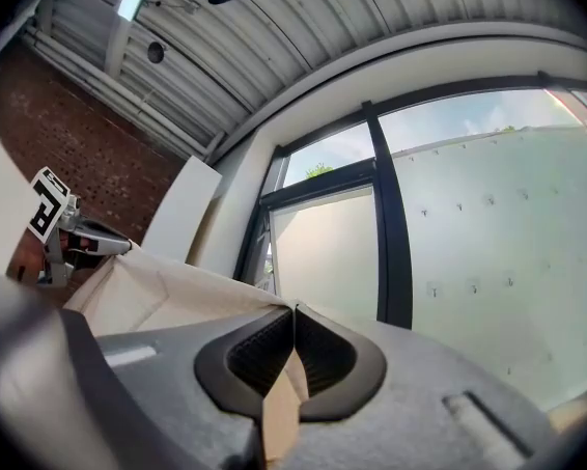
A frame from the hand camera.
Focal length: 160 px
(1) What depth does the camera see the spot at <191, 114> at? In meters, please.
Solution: 1.512 meters
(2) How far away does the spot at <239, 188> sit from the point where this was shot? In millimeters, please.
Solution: 1101 millimeters
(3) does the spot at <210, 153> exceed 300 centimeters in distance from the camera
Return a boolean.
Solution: False
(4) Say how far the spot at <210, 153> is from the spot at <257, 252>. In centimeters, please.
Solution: 148.1 centimeters
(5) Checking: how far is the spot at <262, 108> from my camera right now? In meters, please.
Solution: 1.236 meters
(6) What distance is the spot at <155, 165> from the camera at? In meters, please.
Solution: 1.450 meters
